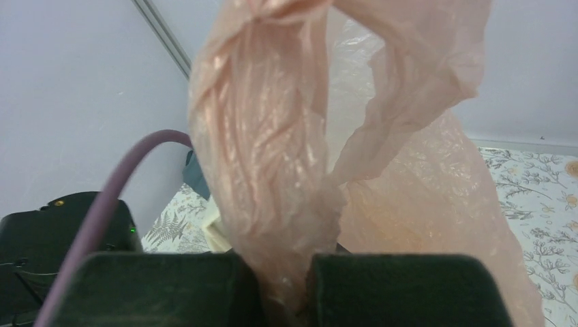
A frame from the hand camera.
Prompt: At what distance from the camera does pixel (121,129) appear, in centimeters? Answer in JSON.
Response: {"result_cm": 71.9}

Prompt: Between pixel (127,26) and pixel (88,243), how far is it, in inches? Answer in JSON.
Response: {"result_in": 28.4}

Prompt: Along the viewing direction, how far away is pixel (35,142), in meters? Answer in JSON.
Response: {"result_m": 0.579}

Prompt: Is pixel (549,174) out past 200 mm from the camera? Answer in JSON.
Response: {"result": true}

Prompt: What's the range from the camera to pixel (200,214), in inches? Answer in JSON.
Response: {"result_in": 29.0}

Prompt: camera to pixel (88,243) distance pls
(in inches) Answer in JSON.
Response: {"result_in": 5.8}

